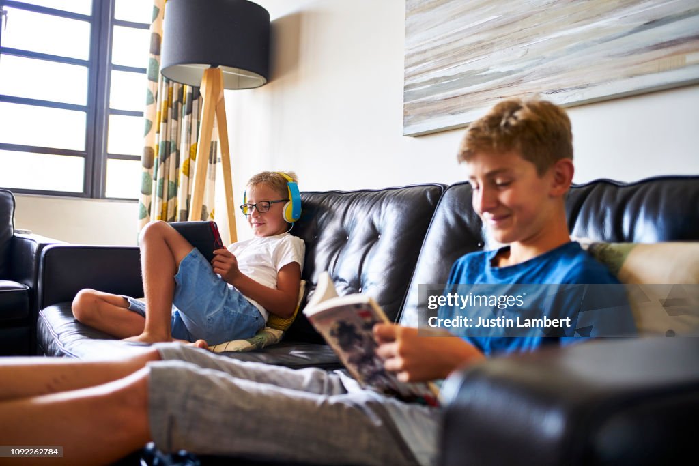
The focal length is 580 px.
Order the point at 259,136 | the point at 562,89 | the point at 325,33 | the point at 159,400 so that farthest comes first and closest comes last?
the point at 259,136 → the point at 325,33 → the point at 562,89 → the point at 159,400

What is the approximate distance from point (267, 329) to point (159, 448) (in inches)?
44.2

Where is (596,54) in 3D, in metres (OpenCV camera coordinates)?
(0.68, -0.49, 1.58)

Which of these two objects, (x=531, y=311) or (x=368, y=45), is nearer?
(x=531, y=311)

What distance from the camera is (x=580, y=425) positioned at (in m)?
0.38

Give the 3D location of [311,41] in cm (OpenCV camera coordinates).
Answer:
(-19, -95, 287)

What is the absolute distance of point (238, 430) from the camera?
0.74 meters

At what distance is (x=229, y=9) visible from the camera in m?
2.84

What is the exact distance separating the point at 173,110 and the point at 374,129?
6.73 ft

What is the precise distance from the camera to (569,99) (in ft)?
5.40

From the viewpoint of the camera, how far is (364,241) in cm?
177

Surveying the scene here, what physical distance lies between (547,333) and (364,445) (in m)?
0.34

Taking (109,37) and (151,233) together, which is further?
(109,37)

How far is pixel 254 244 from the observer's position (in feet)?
6.75

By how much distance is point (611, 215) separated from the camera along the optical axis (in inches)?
46.7

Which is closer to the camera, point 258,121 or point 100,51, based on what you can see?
point 258,121

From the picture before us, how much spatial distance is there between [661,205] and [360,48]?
172cm

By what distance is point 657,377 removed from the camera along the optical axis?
0.44 m

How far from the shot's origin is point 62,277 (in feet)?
7.24

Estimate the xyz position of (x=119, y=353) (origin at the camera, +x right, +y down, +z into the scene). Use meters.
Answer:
(-0.49, 0.25, 1.21)

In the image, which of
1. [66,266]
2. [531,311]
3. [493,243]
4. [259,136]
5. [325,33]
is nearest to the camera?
[531,311]

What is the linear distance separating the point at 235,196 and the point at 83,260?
1399 mm

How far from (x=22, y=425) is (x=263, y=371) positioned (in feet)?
1.20
